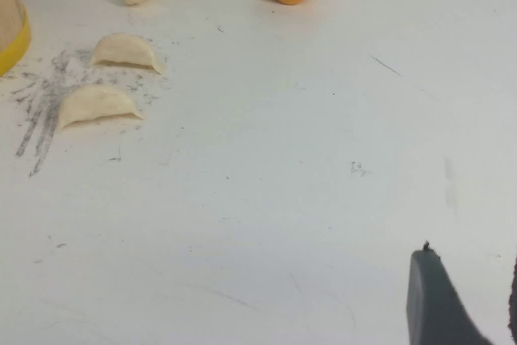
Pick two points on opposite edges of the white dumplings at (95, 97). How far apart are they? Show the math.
Actual span ≈ 2.3 cm
Endpoints: (93, 84), (98, 118)
Span in the image = √((98 - 93)² + (118 - 84)²) = 34 px
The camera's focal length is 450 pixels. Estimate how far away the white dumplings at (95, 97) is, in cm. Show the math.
Distance from the camera = focal length × actual span / span in the image = 450 × 2.3 / 34 = 30.4 cm
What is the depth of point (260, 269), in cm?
23.2
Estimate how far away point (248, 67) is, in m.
0.37
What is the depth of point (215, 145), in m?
0.30
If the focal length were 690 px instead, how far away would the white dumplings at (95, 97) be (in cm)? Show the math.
Distance from the camera = focal length × actual span / span in the image = 690 × 2.3 / 34 = 46.7 cm
